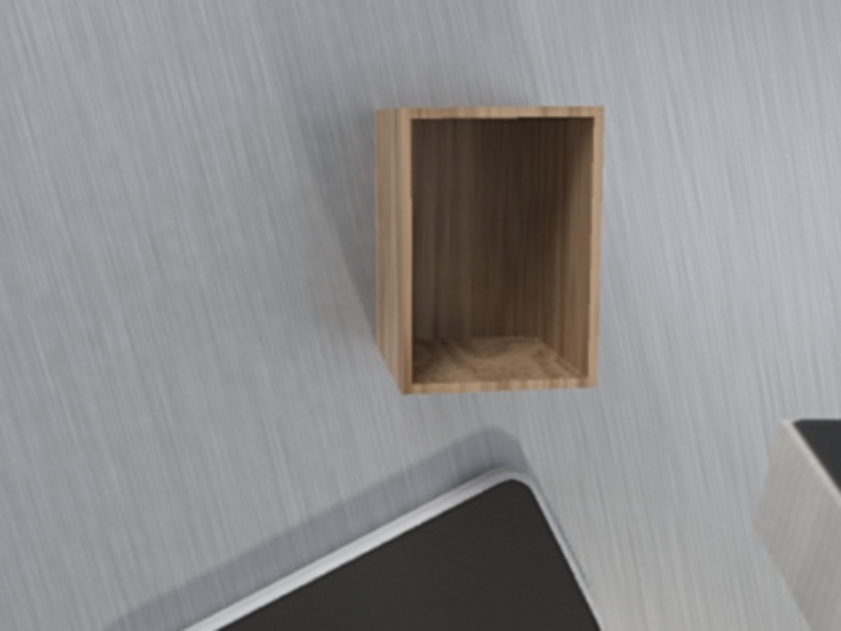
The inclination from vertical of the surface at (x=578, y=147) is 0°.
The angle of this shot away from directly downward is 15°.
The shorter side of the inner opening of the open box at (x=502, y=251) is 48 mm.
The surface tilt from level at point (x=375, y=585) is 0°.
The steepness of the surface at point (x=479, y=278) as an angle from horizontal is 0°.
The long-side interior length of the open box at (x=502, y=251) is 70 mm.
